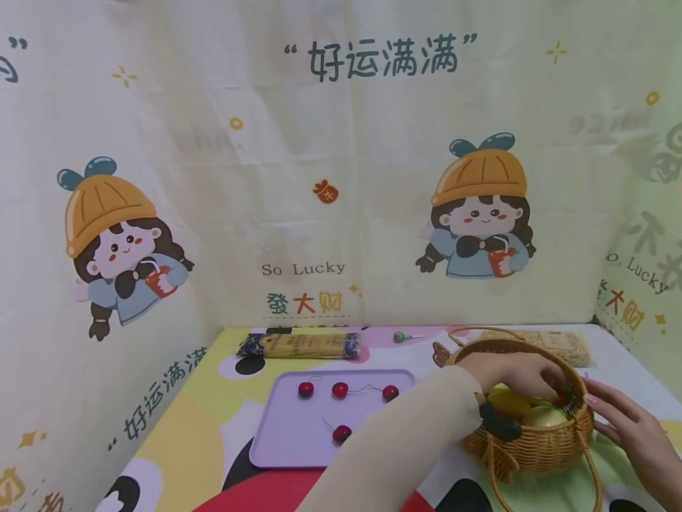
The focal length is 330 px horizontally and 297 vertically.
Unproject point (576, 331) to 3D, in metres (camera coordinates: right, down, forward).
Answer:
(0.549, 0.195, 0.734)

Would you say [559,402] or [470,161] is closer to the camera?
[559,402]

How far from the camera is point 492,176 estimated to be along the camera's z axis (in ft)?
2.25

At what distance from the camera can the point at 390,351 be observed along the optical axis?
2.542 feet

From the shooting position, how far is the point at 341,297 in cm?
86.2

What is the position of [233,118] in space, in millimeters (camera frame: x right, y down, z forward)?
(-223, -319, 698)

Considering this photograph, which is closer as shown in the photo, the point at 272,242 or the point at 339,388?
the point at 339,388

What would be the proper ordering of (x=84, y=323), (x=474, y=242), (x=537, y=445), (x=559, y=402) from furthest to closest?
(x=474, y=242), (x=84, y=323), (x=559, y=402), (x=537, y=445)

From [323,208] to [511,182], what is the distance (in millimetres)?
424

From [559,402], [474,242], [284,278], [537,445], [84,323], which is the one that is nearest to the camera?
[537,445]

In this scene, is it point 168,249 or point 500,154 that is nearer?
point 500,154

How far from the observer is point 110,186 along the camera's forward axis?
668 mm

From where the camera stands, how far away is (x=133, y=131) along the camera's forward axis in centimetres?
68.6

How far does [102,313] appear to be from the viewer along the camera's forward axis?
661 millimetres

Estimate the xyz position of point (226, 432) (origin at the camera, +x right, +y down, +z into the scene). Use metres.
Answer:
(-0.212, 0.365, 0.628)

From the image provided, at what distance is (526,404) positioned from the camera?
0.56 m

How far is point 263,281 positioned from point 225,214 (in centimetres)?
20.7

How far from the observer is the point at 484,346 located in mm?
578

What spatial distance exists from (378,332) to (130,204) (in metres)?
0.65

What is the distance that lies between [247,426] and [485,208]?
695 millimetres

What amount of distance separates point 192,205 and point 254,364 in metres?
0.44

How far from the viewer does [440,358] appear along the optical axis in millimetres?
636

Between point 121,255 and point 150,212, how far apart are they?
4.73 inches
